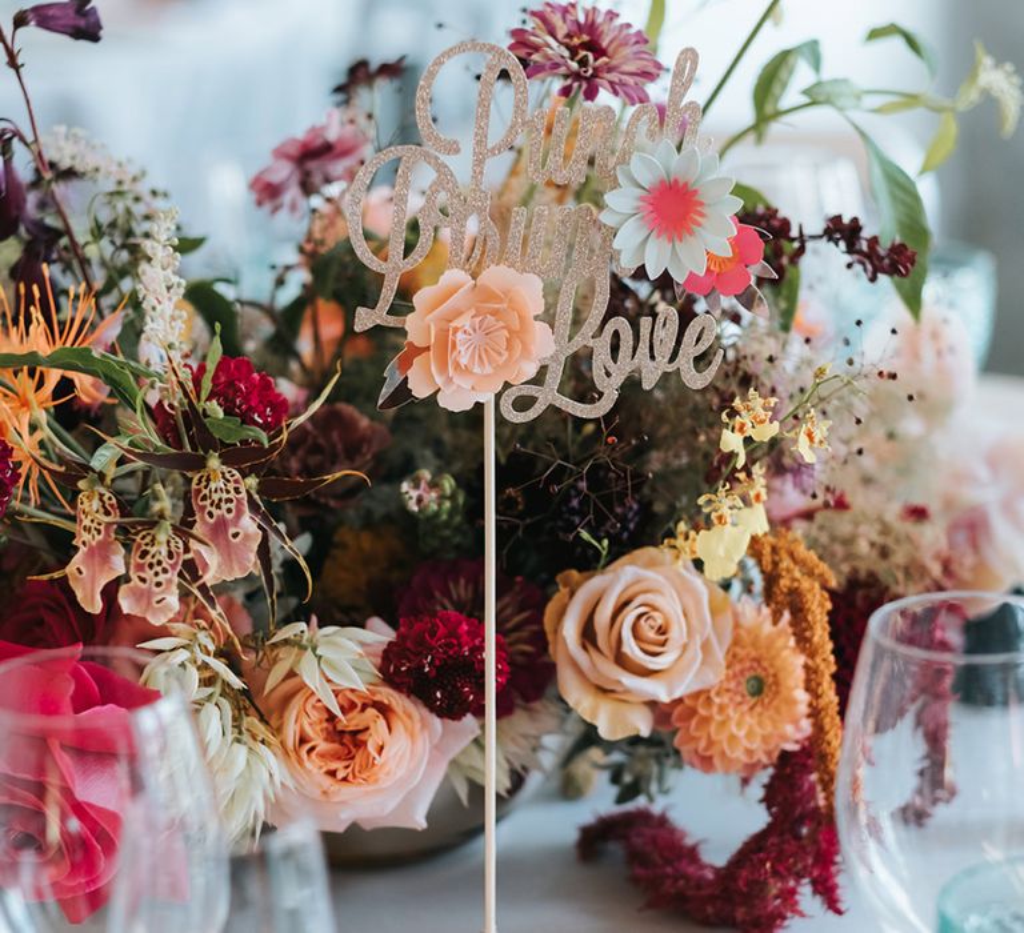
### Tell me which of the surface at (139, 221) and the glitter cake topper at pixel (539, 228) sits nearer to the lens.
It looks like the glitter cake topper at pixel (539, 228) is nearer.

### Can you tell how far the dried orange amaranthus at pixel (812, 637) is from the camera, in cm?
Looks like 91 cm.

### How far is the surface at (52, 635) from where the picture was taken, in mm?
Around 871 mm.

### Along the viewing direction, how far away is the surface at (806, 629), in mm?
Estimated at 916 mm.

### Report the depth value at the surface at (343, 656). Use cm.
84 cm or so.

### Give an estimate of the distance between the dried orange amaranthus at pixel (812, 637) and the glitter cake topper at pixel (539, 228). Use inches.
That's roughly 9 in.

